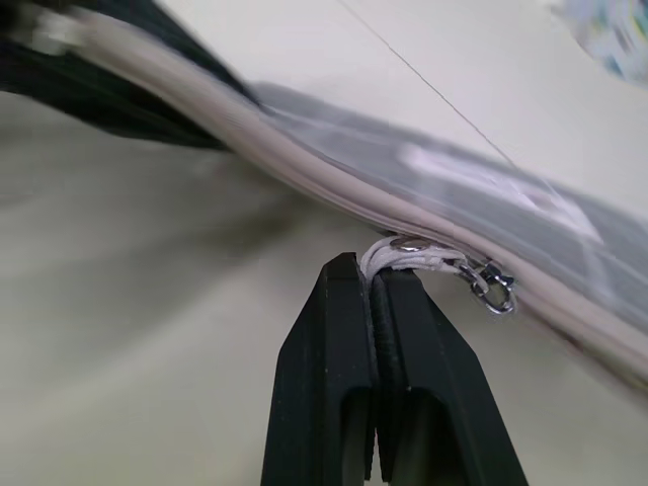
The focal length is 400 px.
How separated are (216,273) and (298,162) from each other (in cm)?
5.4

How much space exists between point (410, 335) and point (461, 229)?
1.28 inches

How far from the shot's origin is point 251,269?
130mm

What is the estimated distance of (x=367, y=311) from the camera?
0.234 feet

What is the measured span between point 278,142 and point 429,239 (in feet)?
0.130

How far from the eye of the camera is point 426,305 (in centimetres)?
7.0

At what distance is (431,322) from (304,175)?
1.74 inches

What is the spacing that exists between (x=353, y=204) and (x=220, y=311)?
5.9 cm

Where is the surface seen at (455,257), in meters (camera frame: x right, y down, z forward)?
(0.029, 0.003, 0.085)

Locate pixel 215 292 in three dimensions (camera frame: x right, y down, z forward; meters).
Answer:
(-0.033, 0.016, 0.126)

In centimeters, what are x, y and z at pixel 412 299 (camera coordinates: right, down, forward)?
(1.7, 1.0, 7.1)

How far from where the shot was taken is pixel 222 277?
128 mm

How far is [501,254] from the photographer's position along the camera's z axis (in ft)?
0.269

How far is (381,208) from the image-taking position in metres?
0.088

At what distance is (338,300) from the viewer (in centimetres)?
7.0

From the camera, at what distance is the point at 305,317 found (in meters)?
0.070

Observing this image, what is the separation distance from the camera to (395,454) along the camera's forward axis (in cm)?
6.2

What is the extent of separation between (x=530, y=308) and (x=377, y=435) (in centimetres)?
3.9
